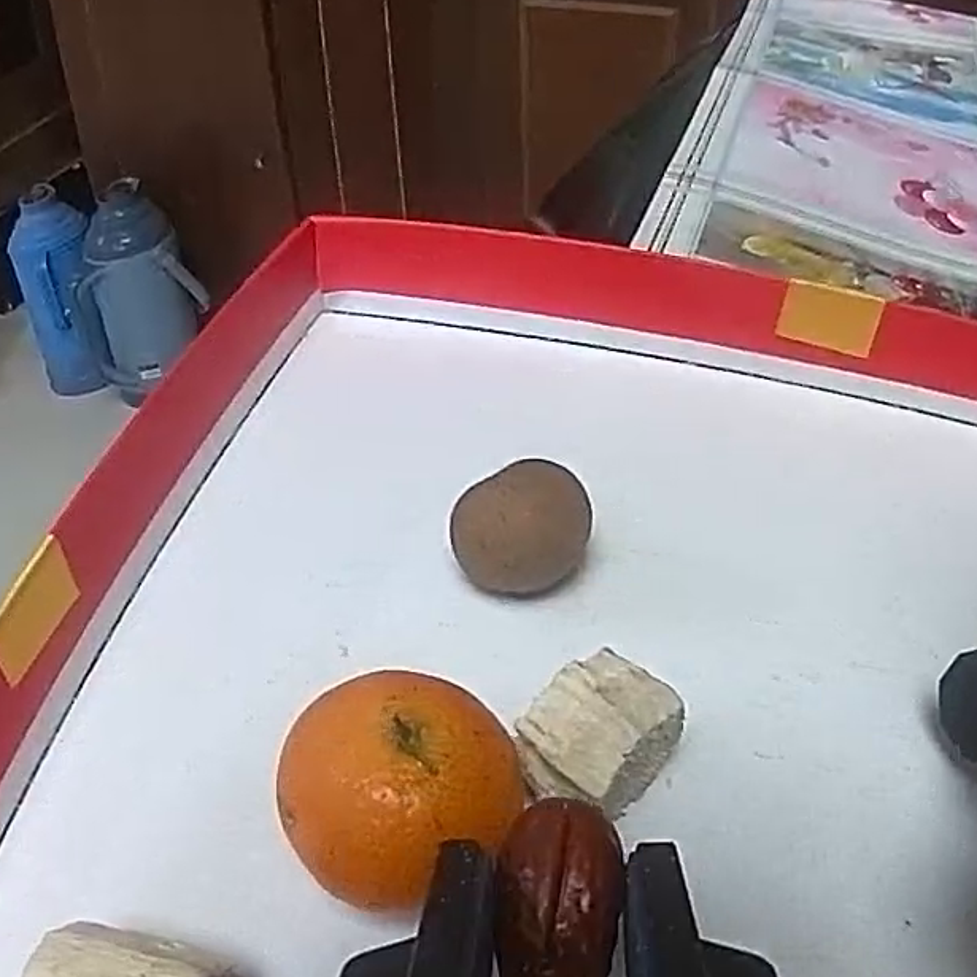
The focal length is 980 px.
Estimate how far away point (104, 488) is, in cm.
16.9
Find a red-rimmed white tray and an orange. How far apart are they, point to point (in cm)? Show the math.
Red-rimmed white tray: at (826, 483), depth ≈ 21.3 cm
Orange: at (394, 763), depth ≈ 12.6 cm
Gap across the image ≈ 9.5 cm
Depth gap = 21.3 − 12.6 = 8.7 cm
Total distance = √(gap across the image² + depth gap²) = √(9.5² + 8.7²) = 12.9 cm
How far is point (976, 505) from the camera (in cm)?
21.3
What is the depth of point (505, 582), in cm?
17.7
